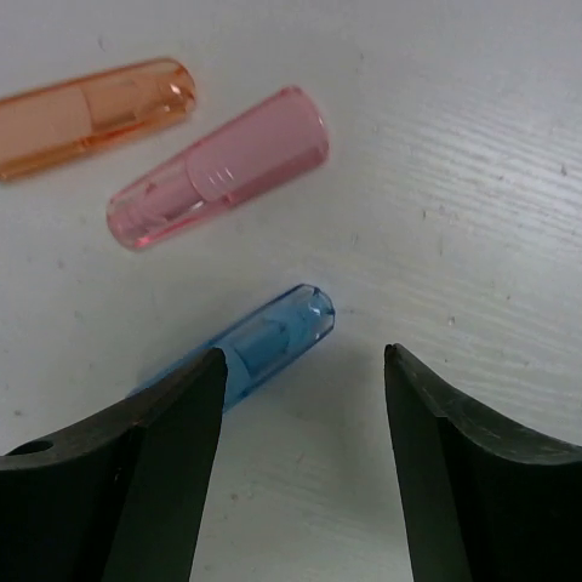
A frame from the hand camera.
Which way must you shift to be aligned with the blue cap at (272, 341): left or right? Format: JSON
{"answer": "left"}
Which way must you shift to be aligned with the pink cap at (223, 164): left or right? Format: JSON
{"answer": "left"}
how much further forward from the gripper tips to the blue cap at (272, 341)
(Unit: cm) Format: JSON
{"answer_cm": 1.4}
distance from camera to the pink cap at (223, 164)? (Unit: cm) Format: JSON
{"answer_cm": 16.3}
